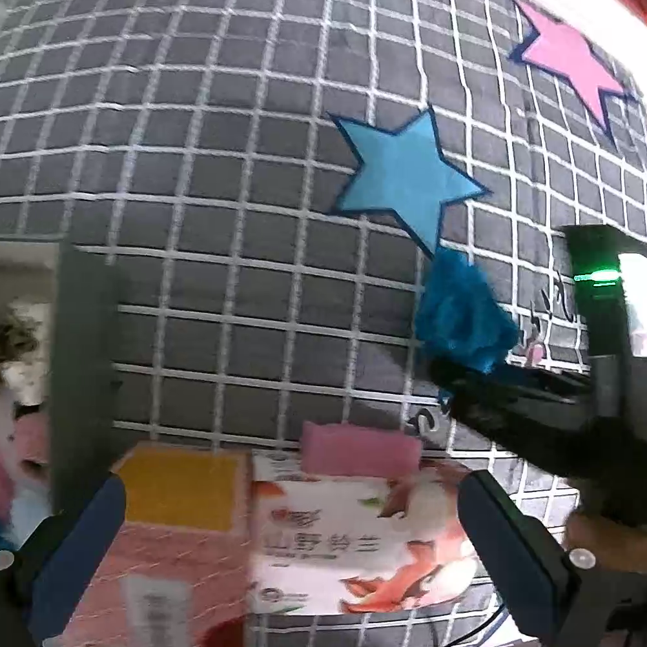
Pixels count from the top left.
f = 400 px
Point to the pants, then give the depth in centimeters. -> This photo doesn't show any pants.
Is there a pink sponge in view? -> yep
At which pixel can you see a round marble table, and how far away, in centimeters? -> There isn't a round marble table in this view.
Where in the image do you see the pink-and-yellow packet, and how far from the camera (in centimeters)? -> x=166, y=573, 11.0 centimeters
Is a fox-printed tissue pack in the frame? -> yep
